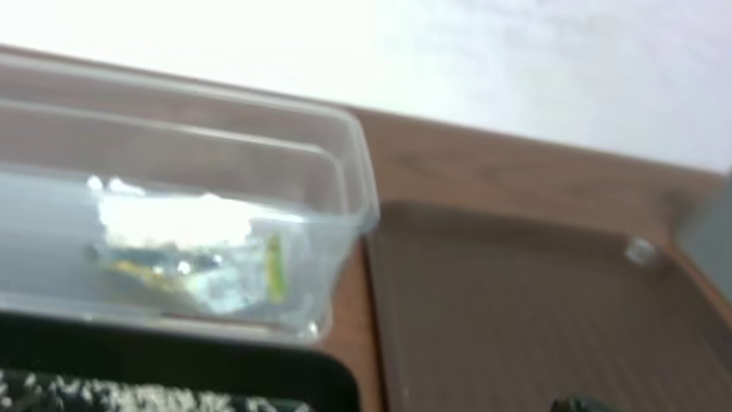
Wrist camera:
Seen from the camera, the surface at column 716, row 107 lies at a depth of 0.711 metres.
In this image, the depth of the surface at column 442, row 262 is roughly 0.453 metres.
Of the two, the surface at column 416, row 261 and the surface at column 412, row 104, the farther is the surface at column 412, row 104.
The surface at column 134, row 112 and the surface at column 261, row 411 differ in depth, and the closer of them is the surface at column 261, row 411.
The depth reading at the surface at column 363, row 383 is 0.334 metres.
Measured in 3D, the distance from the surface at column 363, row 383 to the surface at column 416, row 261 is 0.135 metres.
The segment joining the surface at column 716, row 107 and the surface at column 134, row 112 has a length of 0.685 metres.
